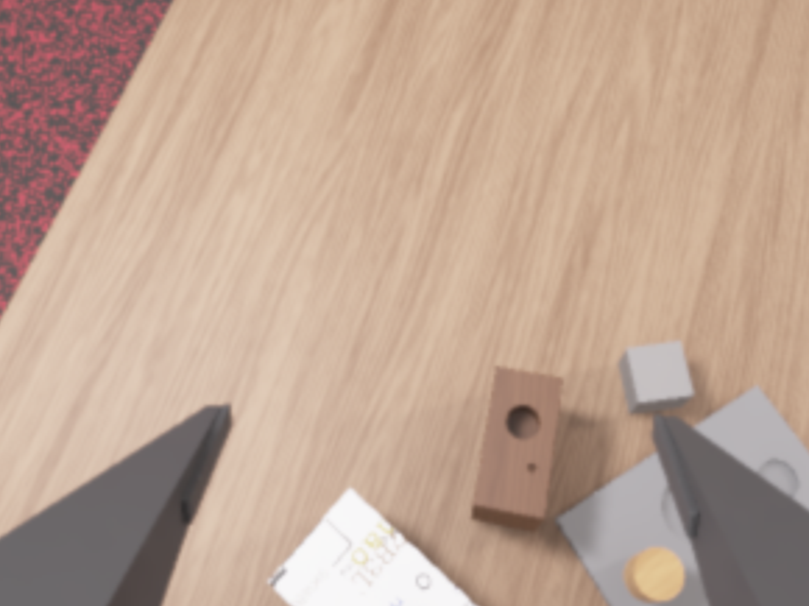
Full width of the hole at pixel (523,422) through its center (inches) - 0.7 inches
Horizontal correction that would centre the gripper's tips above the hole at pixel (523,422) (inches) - 2.7 inches
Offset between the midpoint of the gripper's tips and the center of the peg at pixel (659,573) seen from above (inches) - 3.8 inches
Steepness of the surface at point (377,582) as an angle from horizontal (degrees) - 0°
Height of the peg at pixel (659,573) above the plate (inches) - 1.1 inches
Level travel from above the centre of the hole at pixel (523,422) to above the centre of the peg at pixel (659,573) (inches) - 3.5 inches
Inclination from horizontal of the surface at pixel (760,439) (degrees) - 0°
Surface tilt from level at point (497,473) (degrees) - 0°
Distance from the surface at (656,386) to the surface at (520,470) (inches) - 3.6 inches
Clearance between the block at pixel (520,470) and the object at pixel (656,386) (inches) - 1.6 inches
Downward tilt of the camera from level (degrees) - 71°
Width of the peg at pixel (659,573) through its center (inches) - 0.9 inches
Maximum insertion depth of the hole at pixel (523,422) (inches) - 0.5 inches
